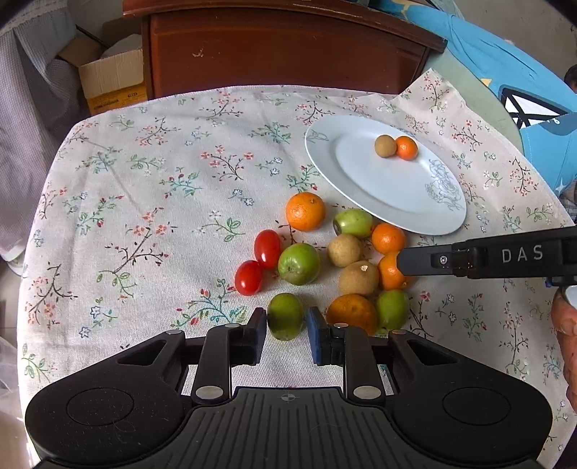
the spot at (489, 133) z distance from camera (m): 0.286
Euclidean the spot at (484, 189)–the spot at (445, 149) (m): 0.092
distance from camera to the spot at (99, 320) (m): 0.150
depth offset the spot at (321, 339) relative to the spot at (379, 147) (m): -0.183
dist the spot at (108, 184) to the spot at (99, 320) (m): 0.139
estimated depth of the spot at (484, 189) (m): 0.331
